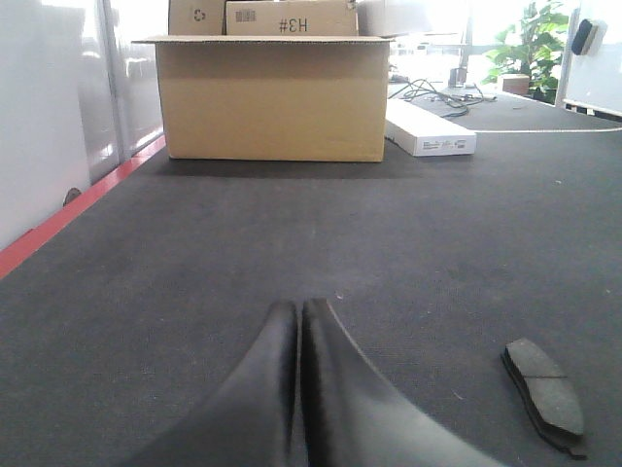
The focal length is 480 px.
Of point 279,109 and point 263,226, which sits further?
point 279,109

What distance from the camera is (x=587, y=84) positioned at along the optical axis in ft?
5.363

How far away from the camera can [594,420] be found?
33.7cm

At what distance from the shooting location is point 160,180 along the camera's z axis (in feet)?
2.927

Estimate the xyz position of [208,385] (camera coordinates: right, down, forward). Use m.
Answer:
(-0.069, 0.133, 0.370)

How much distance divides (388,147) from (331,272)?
26.05 inches

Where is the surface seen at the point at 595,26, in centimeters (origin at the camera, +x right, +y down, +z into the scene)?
(96.7, -60.7, 157.0)

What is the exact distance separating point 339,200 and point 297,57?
1.066 feet

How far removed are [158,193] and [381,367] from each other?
0.552 metres

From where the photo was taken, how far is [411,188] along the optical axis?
2.752 feet

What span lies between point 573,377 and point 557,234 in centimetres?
30.9

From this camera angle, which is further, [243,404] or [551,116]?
[551,116]

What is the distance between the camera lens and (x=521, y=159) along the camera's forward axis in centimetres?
102.7

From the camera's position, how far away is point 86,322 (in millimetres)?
454

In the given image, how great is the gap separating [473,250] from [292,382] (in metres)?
0.550

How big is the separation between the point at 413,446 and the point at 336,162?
95.0 cm

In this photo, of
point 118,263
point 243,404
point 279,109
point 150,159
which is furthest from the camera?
point 150,159

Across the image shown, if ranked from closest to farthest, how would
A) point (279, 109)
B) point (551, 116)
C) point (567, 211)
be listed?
point (567, 211) → point (279, 109) → point (551, 116)

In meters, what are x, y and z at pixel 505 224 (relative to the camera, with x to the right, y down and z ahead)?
(0.291, 0.016, 0.676)

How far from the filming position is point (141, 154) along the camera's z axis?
1.106m

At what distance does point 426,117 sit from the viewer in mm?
1230

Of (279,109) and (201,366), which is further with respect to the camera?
(279,109)

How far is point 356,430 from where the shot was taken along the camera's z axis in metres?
0.069
